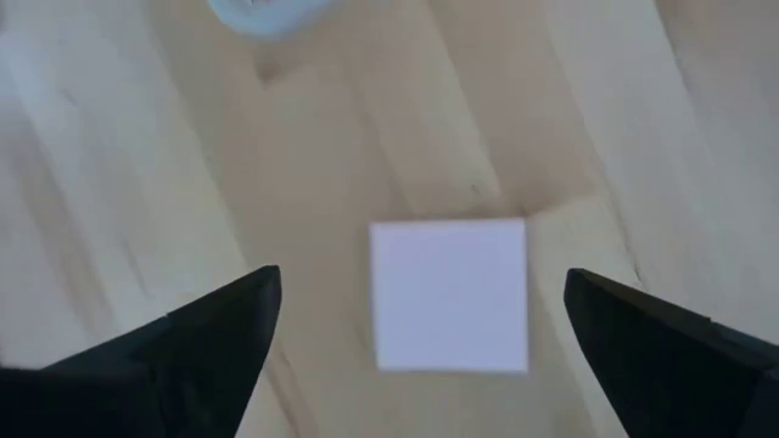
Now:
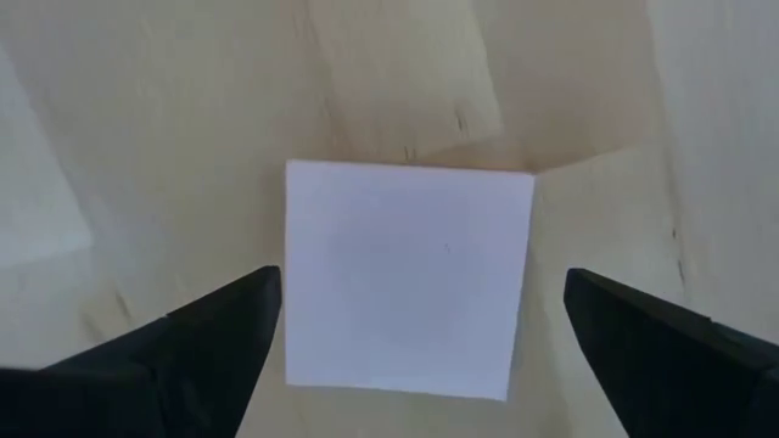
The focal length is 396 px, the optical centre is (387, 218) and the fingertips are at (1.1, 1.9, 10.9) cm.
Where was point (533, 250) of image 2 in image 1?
[532, 267]
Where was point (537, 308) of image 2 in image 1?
[540, 308]
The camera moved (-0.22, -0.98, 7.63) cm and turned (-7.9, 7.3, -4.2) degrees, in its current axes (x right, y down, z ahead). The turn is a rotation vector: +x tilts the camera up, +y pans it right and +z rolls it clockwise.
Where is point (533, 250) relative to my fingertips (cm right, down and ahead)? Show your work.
Same point in image 1: (532, 267)
Lens distortion: small
Without the rotation = (532, 267) rotated by (7.9, -7.3, 4.2) degrees = (474, 220)
Parallax in x = 474 - 533 = -59 px
Pixels from centre = 474 - 387 = 87 px
Depth = (focal length * move right - pixels from centre * move ahead) / parallax = (396 * (-0.22) - 87 * 7.63) / (-59) = (-87.12 - 663.81) / (-59) = -750.93 / (-59) = 12.7 cm
Right of the camera = (x - centre x) * depth / focal length = (533 - 387) * 12.7 / 396 = 4.7 cm
Down from the camera = (y - centre y) * depth / focal length = (250 - 218) * 12.7 / 396 = 1.0 cm
Offset = (right, down, depth) - fingertips = (4.7, 1.0, 12.7) - (1.1, 1.9, 10.9) = (3.6, -0.9, 1.8) cm
If I closed now, would that point be between the fingertips? no
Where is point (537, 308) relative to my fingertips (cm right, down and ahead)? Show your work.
Same point in image 1: (540, 308)
Lens distortion: small
Without the rotation = (540, 308) rotated by (7.9, -7.3, 4.2) degrees = (477, 258)
Parallax in x = 477 - 537 = -60 px
Pixels from centre = 477 - 387 = 90 px
Depth = (focal length * move right - pixels from centre * move ahead) / parallax = (396 * (-0.22) - 90 * 7.63) / (-60) = (-87.12 - 686.7) / (-60) = -773.82 / (-60) = 12.9 cm
Right of the camera = (x - centre x) * depth / focal length = (537 - 387) * 12.9 / 396 = 4.9 cm
Down from the camera = (y - centre y) * depth / focal length = (308 - 218) * 12.9 / 396 = 2.9 cm
Offset = (right, down, depth) - fingertips = (4.9, 2.9, 12.9) - (1.1, 1.9, 10.9) = (3.8, 1.0, 2.0) cm
If I closed now, would that point be between the fingertips? maybe
